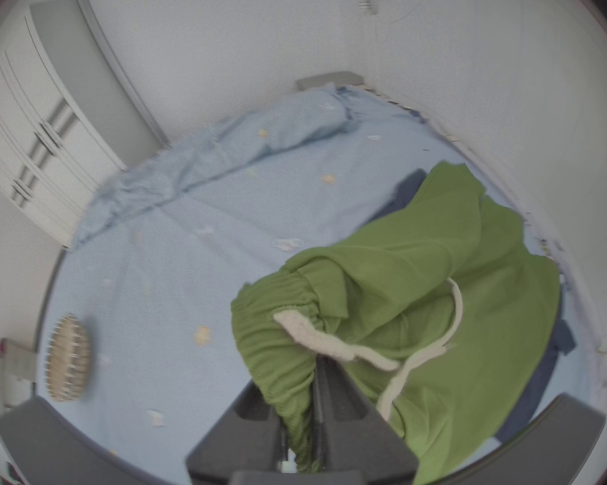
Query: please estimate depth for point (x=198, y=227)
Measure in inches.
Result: About 17 inches
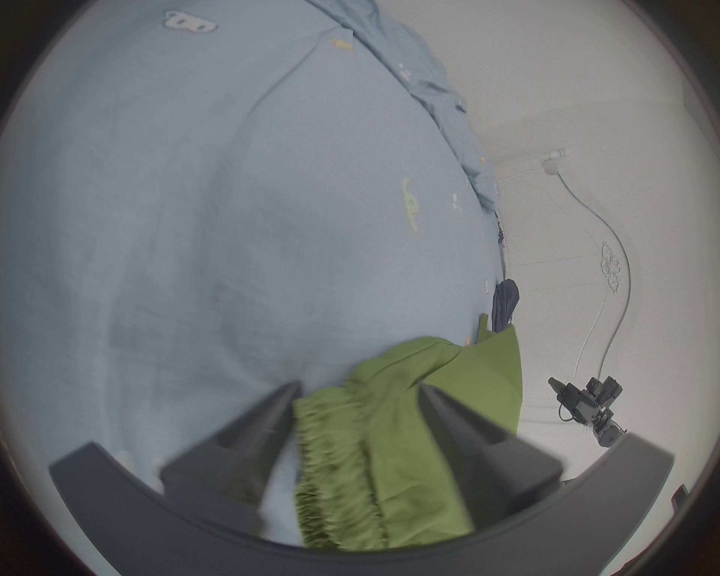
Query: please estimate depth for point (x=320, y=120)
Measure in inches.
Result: About 4 inches
